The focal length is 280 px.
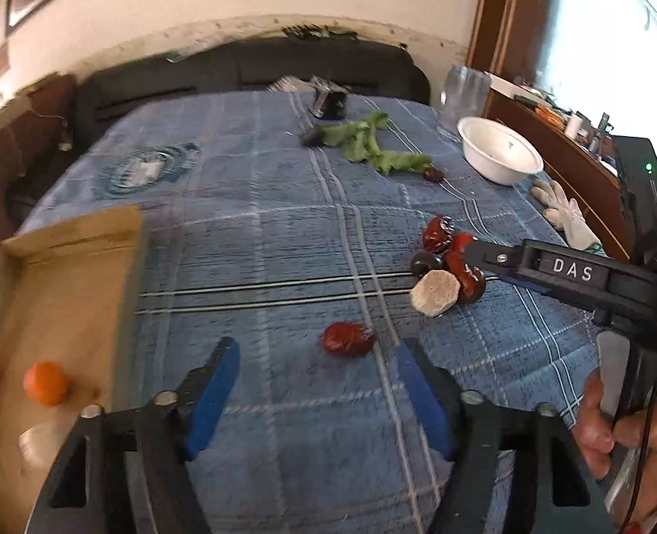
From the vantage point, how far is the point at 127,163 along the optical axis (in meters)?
0.300

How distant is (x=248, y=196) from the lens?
0.866 ft

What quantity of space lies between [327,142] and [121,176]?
0.929ft

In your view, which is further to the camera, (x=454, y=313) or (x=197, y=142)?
(x=197, y=142)

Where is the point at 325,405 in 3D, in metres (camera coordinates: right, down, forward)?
(-0.001, 0.079, 0.147)

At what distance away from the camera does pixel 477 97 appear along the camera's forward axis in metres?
0.390

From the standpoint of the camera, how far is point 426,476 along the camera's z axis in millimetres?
119

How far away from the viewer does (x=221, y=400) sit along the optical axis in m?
0.084

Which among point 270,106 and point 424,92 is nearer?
point 270,106

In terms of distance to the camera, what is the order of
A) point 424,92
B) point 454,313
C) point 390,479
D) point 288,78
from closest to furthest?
point 390,479
point 454,313
point 288,78
point 424,92

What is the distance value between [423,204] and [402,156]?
0.277 feet

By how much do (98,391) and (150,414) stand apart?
0.388ft

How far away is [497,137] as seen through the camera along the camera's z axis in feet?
1.237

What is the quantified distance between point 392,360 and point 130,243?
22.9 centimetres

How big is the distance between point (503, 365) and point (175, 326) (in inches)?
9.28

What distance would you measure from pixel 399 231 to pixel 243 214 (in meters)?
0.136

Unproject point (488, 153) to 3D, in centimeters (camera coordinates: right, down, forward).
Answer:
(26.9, -18.8, 38.5)

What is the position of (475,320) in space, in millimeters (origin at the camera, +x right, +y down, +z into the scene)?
(115, 42, 194)

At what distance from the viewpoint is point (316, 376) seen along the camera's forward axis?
0.518 ft

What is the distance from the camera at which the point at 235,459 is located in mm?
118

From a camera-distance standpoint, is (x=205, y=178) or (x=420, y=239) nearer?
(x=420, y=239)

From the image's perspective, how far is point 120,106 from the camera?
907mm

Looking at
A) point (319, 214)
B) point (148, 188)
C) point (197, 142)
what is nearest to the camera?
point (319, 214)
